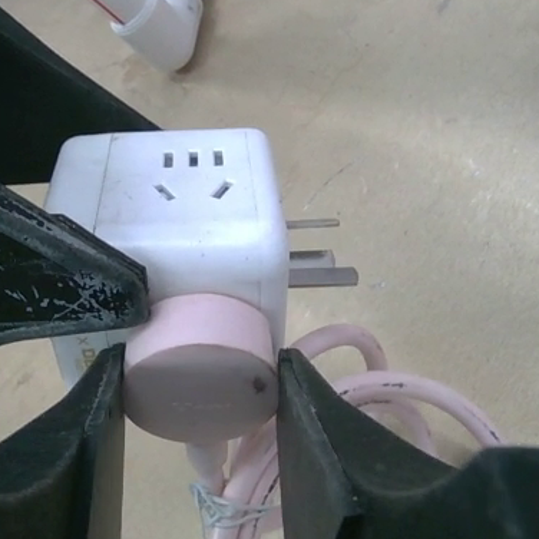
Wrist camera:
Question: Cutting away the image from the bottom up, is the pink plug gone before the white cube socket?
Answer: yes

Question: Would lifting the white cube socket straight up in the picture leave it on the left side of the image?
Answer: yes

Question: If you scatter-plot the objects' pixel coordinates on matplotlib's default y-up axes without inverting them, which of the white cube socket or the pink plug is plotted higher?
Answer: the pink plug

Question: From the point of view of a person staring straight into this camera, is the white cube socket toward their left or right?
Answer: right

